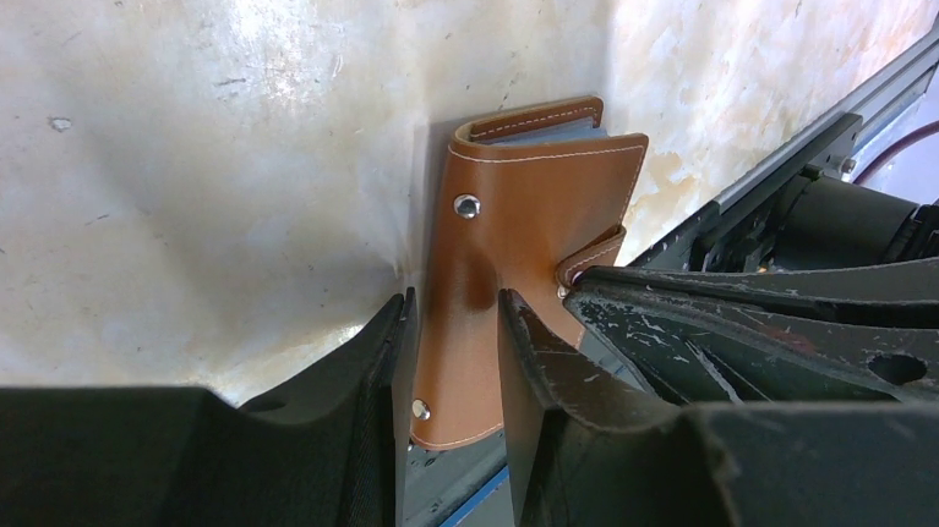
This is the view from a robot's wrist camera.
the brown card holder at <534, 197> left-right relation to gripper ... right
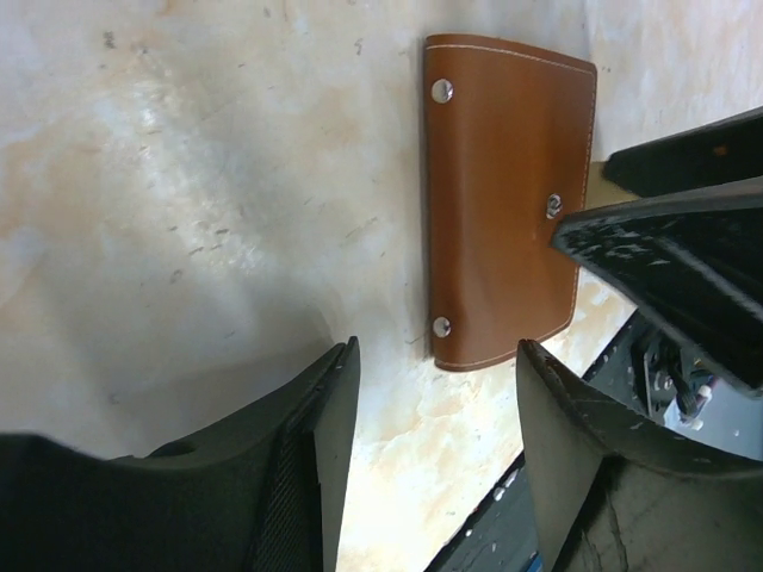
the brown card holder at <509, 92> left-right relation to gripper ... right
